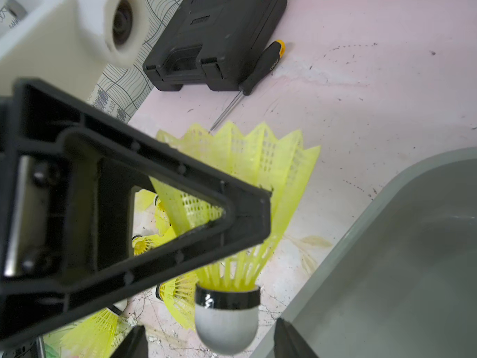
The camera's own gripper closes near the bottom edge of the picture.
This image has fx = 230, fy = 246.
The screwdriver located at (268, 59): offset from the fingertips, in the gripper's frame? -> 8.6 centimeters to the right, then 11.2 centimeters up, then 34.0 centimeters forward.
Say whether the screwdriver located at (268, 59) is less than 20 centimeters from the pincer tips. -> No.
